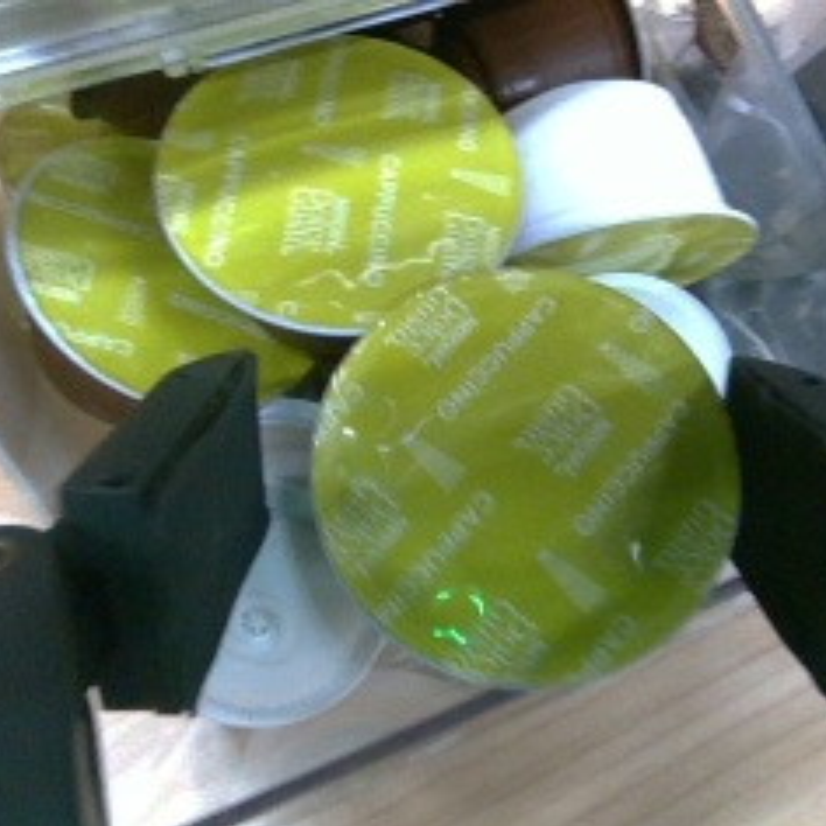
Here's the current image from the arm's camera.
Give your best guess for how wide the coffee capsule is. I need it in cm. Tell me briefly.
I'd put it at 5.3 cm.
Range to the coffee capsule in cm? Tell me briefly.
Depth: 9.4 cm.
